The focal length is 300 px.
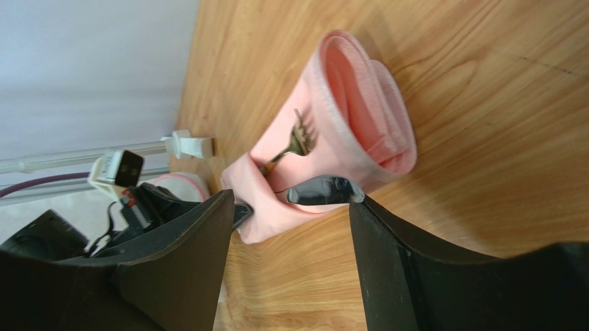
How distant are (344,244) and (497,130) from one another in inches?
4.76

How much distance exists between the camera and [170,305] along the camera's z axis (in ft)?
0.24

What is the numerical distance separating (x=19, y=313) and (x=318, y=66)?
0.13 metres

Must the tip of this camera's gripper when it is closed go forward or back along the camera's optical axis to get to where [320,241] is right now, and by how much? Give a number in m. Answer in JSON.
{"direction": "forward", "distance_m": 0.080}

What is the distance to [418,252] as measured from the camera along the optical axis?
0.07 meters

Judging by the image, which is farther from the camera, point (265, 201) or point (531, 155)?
point (265, 201)

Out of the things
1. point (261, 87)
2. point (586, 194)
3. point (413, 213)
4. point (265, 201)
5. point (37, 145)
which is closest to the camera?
point (586, 194)

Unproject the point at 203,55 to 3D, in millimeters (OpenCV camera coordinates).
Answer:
(-130, -163, 441)

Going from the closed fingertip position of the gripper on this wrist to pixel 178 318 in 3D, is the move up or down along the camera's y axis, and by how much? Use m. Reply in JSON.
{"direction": "down", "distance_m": 0.024}

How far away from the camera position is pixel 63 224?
0.30 m

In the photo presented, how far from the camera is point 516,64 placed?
106 mm

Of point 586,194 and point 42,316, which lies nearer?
point 42,316

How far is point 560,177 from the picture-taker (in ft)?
0.33

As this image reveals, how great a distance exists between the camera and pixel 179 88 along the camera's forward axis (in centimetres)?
59.1

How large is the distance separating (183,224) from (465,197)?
0.381 ft

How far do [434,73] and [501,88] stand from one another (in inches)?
1.17

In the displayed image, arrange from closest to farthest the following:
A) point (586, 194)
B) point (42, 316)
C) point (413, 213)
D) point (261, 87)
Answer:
point (42, 316) → point (586, 194) → point (413, 213) → point (261, 87)

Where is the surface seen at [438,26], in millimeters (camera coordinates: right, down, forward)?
(65, -61, 129)

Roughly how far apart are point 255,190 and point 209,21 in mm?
267

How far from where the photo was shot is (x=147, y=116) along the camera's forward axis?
2.098ft

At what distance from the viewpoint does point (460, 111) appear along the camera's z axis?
126mm

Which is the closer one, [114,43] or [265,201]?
[265,201]

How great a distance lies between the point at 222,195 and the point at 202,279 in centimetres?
4.9

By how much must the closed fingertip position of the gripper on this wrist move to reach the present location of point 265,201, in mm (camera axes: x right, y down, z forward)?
(-21, 14, 102)

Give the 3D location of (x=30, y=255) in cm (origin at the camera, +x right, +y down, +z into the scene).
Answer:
(-24.4, 8.5, 27.5)

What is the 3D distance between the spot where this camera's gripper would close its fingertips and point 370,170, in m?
0.04

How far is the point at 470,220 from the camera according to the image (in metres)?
0.13
